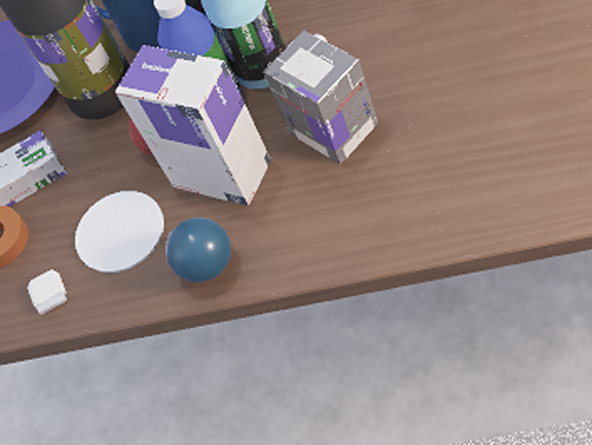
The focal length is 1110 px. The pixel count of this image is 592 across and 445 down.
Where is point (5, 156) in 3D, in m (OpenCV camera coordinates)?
(-0.331, -0.076, 1.273)

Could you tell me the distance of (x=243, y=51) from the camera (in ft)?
4.012

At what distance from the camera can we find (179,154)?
1156 millimetres

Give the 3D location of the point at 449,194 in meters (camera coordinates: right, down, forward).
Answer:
(0.159, -0.029, 1.146)

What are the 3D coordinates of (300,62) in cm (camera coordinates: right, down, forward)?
(0.4, -16.5, 113.7)

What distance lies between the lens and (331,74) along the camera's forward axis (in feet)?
3.671

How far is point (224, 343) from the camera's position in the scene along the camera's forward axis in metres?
2.171

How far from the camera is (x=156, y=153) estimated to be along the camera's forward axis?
3.856 ft

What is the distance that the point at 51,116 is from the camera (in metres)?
1.337

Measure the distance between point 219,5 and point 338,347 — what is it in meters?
1.057

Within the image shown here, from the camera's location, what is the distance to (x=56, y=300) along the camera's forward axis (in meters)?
1.188

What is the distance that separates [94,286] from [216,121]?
24.0cm

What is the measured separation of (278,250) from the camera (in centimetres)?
116.2

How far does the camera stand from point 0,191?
1254 mm
